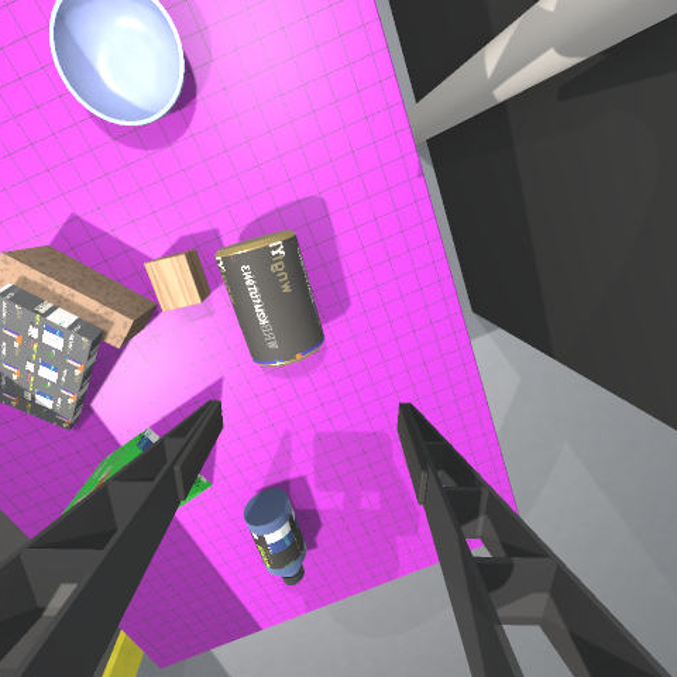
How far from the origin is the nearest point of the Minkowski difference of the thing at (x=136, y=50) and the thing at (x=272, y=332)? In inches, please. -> 4.3
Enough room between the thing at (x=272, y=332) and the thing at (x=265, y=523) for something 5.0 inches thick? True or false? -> True
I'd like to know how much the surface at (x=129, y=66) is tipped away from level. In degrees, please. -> 0
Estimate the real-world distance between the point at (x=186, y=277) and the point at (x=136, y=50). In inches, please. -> 7.2
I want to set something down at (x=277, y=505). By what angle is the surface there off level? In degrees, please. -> 89
